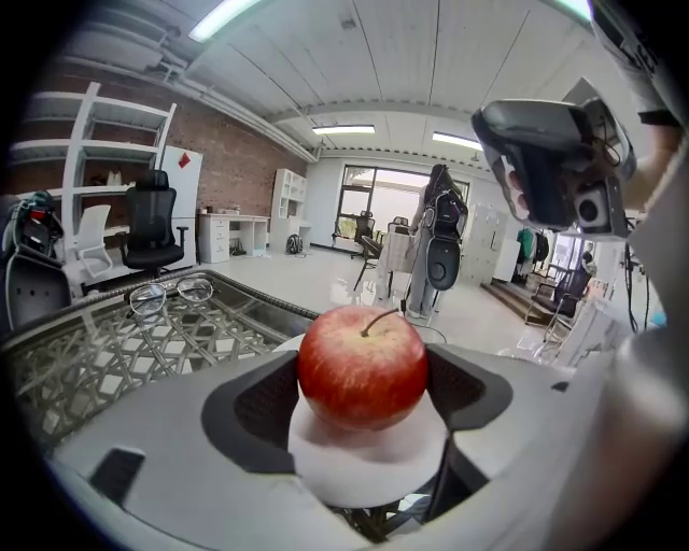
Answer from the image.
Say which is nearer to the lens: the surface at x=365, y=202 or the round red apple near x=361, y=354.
The round red apple near x=361, y=354, I think.
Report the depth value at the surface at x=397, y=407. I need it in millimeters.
It's about 75 mm away.
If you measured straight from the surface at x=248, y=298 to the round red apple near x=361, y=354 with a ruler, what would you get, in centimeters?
~21.4 cm
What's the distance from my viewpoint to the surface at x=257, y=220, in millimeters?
About 2422 mm.
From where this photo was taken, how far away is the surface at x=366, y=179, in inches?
About 142.1 in from the camera.
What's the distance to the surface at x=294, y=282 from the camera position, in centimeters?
The depth is 180.3 cm.
